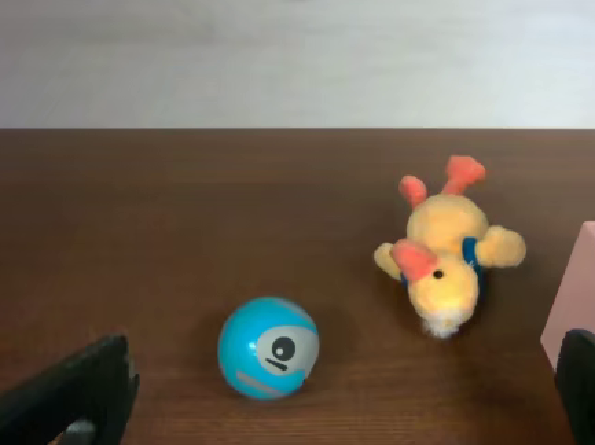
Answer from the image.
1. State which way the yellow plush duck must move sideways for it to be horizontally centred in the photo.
left
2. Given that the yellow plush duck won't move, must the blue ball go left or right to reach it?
right
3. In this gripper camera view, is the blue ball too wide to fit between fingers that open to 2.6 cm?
Yes.
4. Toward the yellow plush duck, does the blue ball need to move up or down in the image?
up
